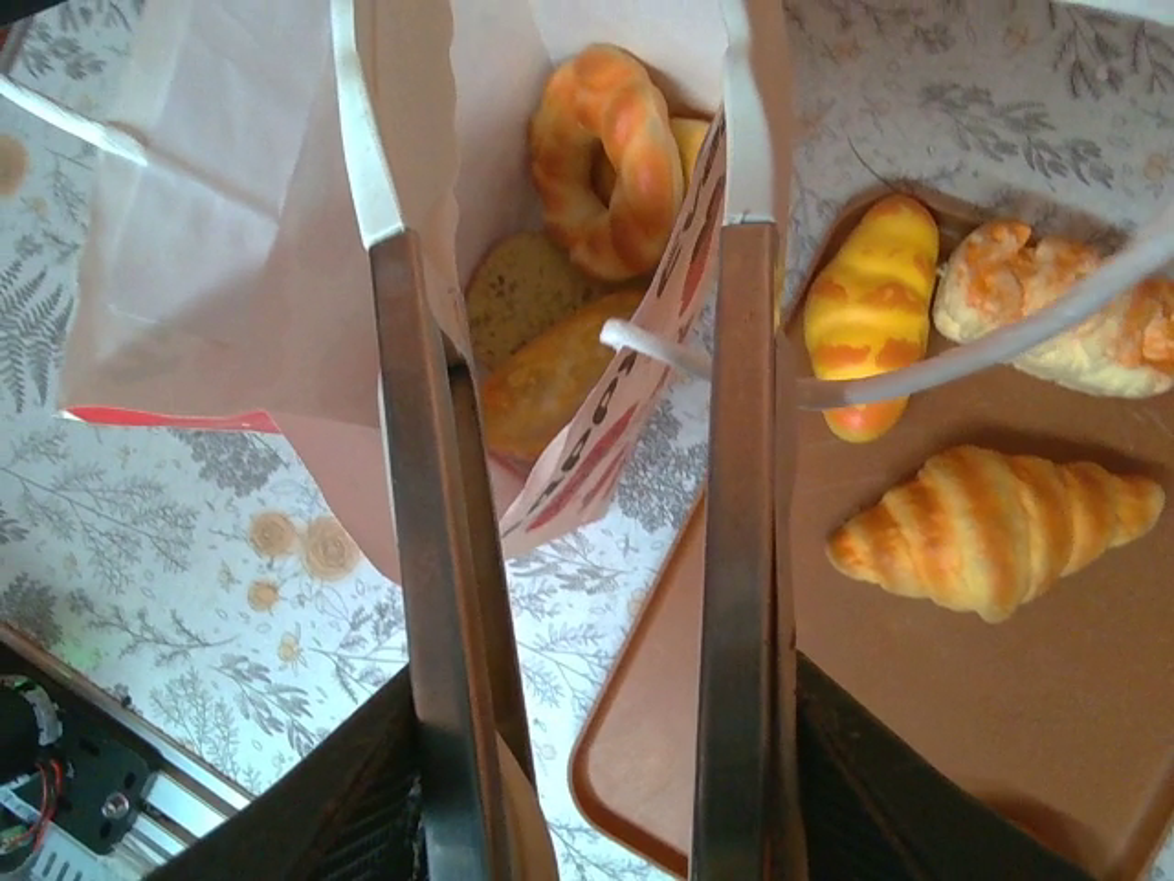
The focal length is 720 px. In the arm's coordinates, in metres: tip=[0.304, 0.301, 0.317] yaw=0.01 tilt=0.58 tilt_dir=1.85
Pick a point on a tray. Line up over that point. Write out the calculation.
Tray: pixel (1041, 711)
Spot straight below the gripper: (696, 550)
Gap right in the image ≈ 0.170 m
Gap up in the image ≈ -0.083 m
Image right, in the arm's axes = (cos(yaw), sin(yaw)) = (cos(0.01), sin(0.01)) = (1.000, 0.010)
Image up, in the arm's axes = (-sin(yaw), cos(yaw)) = (-0.010, 1.000)
Move = gap right * image right + gap up * image up = 0.170 * (1.000, 0.010) + (-0.083) * (-0.010, 1.000) = (0.171, -0.081) m
New position = tip + move = (0.304, 0.301) + (0.171, -0.081) = (0.475, 0.220) m
Length of the move = sqrt(0.171^2 + (-0.081)^2) = 0.189 m
Lined up to begin with (within 0.02 m)? 0.189 >= 0.02, so no
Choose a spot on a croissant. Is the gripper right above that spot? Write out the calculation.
Croissant: pixel (984, 531)
Spot straight below the gripper: (696, 550)
Gap right in the image ≈ 0.131 m
Gap up in the image ≈ 0.010 m
Image right, in the arm's axes = (cos(yaw), sin(yaw)) = (cos(0.01), sin(0.01)) = (1.000, 0.010)
Image up, in the arm's axes = (-sin(yaw), cos(yaw)) = (-0.010, 1.000)
Move = gap right * image right + gap up * image up = 0.131 * (1.000, 0.010) + 0.010 * (-0.010, 1.000) = (0.131, 0.011) m
New position = tip + move = (0.304, 0.301) + (0.131, 0.011) = (0.435, 0.312) m
Length of the move = sqrt(0.131^2 + 0.011^2) = 0.131 m
Lined up (within 0.02 m)? 0.131 >= 0.02, so no
